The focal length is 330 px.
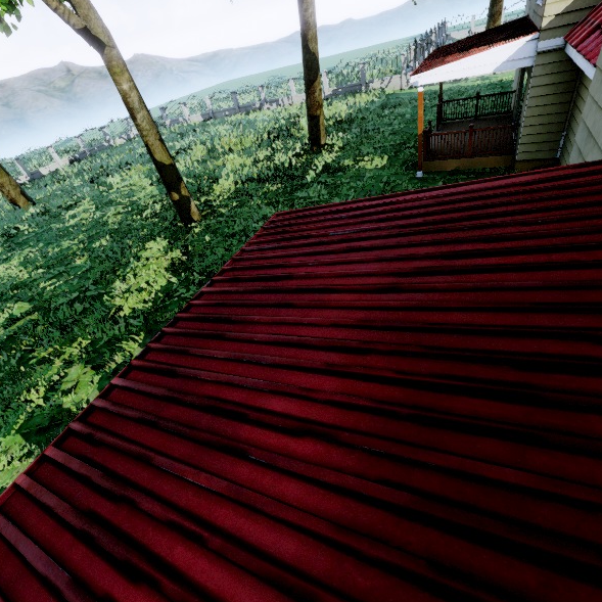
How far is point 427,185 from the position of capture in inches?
441

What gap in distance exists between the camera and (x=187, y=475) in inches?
60.1

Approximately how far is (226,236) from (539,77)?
1014 cm

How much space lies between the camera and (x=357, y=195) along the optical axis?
11794 millimetres

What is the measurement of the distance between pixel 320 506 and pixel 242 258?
247 centimetres

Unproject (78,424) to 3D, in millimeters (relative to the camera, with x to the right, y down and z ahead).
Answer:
(-1425, 789, 2084)

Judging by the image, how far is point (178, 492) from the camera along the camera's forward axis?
4.92 feet

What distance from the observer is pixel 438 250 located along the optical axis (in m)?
2.30

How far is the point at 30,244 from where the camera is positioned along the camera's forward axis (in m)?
15.5

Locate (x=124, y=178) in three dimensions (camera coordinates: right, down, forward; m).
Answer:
(-11.50, -8.00, 21.09)

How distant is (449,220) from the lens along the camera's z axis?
2544mm

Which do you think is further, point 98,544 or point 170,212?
point 170,212

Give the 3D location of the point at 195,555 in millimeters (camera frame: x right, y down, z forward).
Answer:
(-405, 978, 1263)

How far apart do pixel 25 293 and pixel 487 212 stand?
560 inches

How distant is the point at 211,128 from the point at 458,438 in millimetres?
33456

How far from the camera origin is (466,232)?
2364 millimetres

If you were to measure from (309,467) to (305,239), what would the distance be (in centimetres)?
225

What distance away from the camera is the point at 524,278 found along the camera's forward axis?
1823 millimetres

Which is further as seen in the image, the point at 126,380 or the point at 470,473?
the point at 126,380

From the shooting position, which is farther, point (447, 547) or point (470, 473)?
point (470, 473)

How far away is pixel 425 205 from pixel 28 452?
7803mm

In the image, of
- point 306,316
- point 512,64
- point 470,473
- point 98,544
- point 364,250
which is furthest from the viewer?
point 512,64

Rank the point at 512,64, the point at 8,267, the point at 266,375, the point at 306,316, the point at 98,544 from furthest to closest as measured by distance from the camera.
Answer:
the point at 8,267 → the point at 512,64 → the point at 306,316 → the point at 266,375 → the point at 98,544
